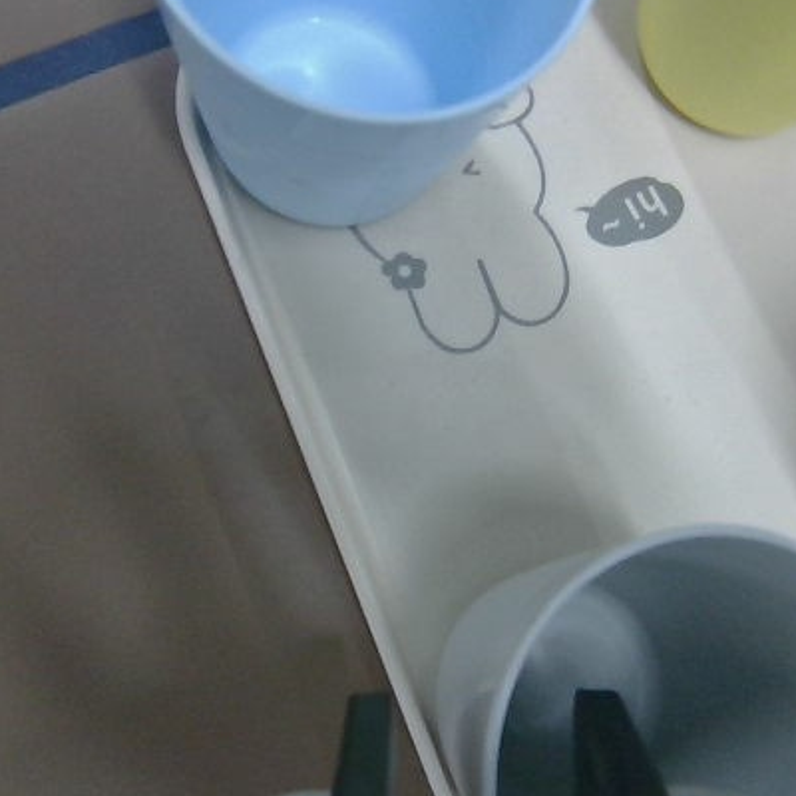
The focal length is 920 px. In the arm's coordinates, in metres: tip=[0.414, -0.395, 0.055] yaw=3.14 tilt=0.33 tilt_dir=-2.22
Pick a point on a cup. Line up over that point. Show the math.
Cup: pixel (763, 30)
Going straight down, the gripper lands at: (451, 723)
Gap right in the picture ≈ 0.064 m
Gap up in the picture ≈ 0.139 m
Picture right, in the arm's axes = (cos(yaw), sin(yaw)) = (cos(3.14), sin(3.14)) = (-1.000, 0.002)
Picture up, in the arm's axes = (-sin(yaw), cos(yaw)) = (-0.002, -1.000)
Move = gap right × picture right + gap up × picture up = 0.064 × (-1.000, 0.002) + 0.139 × (-0.002, -1.000) = (-0.064, -0.139) m
New position = tip + move = (0.414, -0.395) + (-0.064, -0.139) = (0.350, -0.534) m
Distance to move = √((-0.064)² + (-0.139)²) = 0.153 m
Lined up before moving (within 0.02 m)? 0.153 ≥ 0.02, so no
